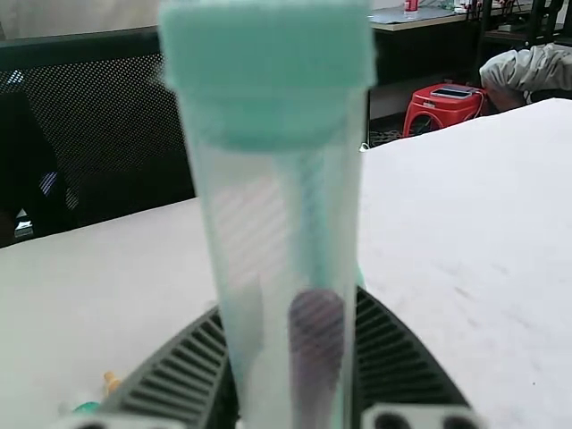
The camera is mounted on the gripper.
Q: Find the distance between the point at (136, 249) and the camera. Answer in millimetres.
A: 401
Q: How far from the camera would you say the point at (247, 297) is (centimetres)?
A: 12.7
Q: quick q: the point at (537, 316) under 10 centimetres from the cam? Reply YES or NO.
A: NO
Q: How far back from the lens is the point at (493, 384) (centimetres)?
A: 23.7
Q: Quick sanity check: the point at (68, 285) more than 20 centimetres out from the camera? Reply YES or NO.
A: YES
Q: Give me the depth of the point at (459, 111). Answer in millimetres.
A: 1821
